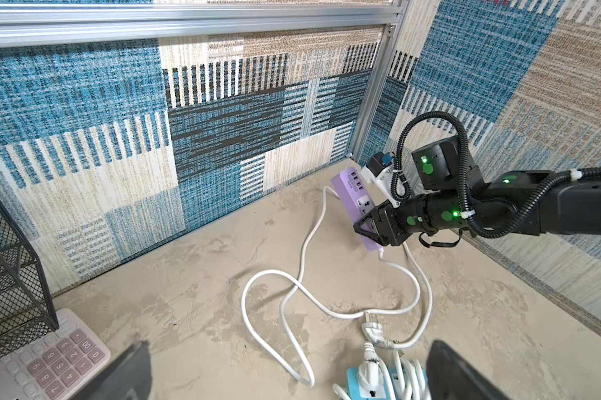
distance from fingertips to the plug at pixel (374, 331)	429 millimeters
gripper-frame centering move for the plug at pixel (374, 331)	right: 139 millimeters and down: 314 millimeters
